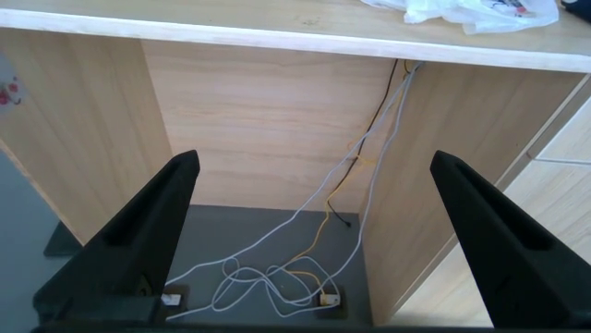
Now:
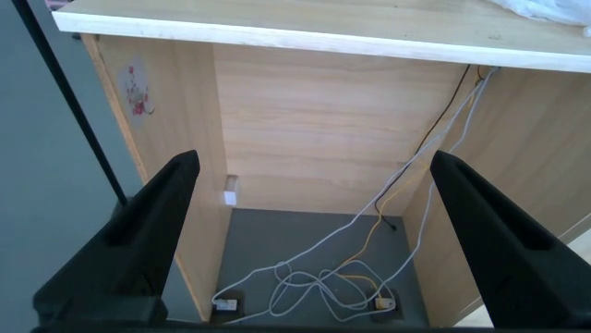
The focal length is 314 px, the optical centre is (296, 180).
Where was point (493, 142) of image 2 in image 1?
[418, 137]
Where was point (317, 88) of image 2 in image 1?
[250, 83]
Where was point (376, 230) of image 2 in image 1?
[326, 227]
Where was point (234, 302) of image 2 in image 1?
[177, 296]
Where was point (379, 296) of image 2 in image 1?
[322, 292]
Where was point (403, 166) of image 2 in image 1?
[350, 162]
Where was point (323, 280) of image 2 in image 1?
[269, 276]
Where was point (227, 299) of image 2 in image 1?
[170, 294]
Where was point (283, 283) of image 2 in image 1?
[229, 279]
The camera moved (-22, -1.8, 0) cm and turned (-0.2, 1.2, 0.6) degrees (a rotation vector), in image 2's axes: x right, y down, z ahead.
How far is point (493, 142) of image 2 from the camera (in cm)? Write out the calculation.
In image 1: (418, 137)
Lens distortion: small
Corrected for the turn = (418, 137) rotated by (0.2, -1.2, -0.6) degrees = (410, 135)
Shift in x = 410 - 493 = -83 px
Pixels from centre = 410 - 296 = 114 px
Depth = (focal length × move right - pixels from centre × move ahead) / shift = (314 × (-22) - 114 × 0) / (-83) = (-6908 - 0) / (-83) = -6908 / (-83) = 83.2 cm
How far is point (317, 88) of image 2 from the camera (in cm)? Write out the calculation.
In image 1: (250, 83)
Lens distortion: small
Corrected for the turn = (250, 83) rotated by (0.2, -1.2, -0.6) degrees = (242, 82)
Shift in x = 242 - 317 = -75 px
Pixels from centre = 242 - 296 = -54 px
Depth = (focal length × move right - pixels from centre × move ahead) / shift = (314 × (-22) - (-54) × 0) / (-75) = (-6908 - 0) / (-75) = -6908 / (-75) = 92.1 cm
